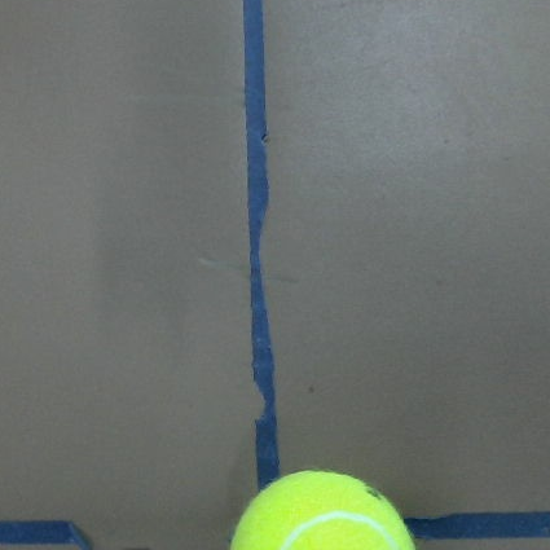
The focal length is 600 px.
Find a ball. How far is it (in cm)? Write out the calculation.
Position in the image: (313, 510)
Endpoints: (246, 510), (396, 510)
Apparent span = 396 - 246 = 150 px
Real span ≈ 5.4 cm
Distance = focal length × real span / apparent span = 600 × 5.4 / 150 = 21.6 cm
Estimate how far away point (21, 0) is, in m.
0.325
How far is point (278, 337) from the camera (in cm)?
27.4
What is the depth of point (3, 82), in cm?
31.7
